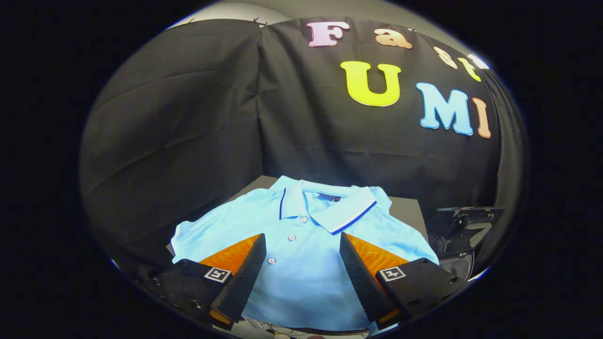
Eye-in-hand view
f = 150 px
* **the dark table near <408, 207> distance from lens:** 25.4 centimetres
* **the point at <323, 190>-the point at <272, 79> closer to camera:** the point at <323, 190>
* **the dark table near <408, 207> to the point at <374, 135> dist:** 62.4 centimetres
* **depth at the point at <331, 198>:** 27.5 centimetres
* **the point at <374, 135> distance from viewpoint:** 75.8 centimetres
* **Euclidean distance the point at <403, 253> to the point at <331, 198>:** 16.6 centimetres
